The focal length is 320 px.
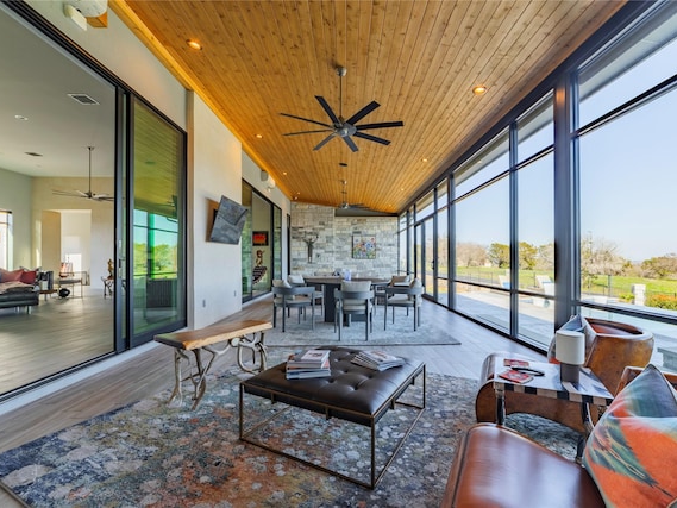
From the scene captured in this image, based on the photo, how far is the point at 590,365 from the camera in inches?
78.0

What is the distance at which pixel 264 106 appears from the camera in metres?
4.64

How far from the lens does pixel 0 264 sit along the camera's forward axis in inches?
283

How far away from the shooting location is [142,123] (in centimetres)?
371

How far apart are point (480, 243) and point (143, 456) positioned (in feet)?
17.5

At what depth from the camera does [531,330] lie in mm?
4091

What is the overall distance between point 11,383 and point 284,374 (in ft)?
8.34

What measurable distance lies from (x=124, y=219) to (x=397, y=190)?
23.8ft

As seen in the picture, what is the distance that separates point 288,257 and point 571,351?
36.2ft

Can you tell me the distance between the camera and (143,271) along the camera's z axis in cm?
383

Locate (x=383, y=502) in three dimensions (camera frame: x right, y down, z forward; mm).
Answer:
(210, 1136, 1435)

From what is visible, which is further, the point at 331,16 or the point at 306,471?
the point at 331,16

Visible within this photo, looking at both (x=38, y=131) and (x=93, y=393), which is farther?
(x=38, y=131)

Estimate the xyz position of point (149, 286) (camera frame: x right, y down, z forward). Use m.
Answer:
(-2.31, 0.39, 3.94)

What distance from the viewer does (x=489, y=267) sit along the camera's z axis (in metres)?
5.16

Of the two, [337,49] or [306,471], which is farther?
[337,49]

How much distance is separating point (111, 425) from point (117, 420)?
61 millimetres

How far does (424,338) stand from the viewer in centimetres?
437

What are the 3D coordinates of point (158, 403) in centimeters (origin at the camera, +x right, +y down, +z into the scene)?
(-135, 113, 243)

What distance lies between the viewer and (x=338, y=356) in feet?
7.60

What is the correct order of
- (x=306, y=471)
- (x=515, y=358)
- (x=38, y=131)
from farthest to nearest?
(x=38, y=131) > (x=515, y=358) > (x=306, y=471)

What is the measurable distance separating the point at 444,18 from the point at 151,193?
3.69 meters

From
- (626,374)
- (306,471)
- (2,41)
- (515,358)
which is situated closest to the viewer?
(626,374)
